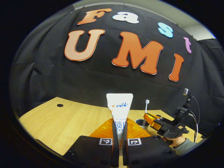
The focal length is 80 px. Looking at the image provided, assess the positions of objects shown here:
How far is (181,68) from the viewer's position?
20.31 inches

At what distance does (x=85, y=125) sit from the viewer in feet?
1.309

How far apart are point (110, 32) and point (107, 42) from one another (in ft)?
0.375

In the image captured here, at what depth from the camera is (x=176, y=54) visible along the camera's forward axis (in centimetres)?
48.4

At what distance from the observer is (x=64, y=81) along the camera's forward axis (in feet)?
1.918

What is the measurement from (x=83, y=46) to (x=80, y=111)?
586 millimetres

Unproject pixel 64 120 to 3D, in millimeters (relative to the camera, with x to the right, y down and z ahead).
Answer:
(-335, 274, 372)

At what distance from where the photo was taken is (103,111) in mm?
604

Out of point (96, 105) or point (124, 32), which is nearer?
point (124, 32)

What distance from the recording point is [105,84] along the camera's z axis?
0.582 m

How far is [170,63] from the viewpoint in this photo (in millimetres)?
517

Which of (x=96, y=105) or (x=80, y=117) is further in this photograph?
(x=96, y=105)

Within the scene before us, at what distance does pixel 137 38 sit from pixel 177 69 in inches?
20.80

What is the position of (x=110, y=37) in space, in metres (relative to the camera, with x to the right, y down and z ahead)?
(-0.025, -0.417, 0.481)

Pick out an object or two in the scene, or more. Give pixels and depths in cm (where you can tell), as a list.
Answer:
- small metal cup (140,124)
- wooden desktop (63,124): 33.8 cm
- white toothbrush (147,102)
- white toothpaste tube (119,106)

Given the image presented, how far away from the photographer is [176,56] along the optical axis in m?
0.492

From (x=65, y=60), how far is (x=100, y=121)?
62.6 centimetres
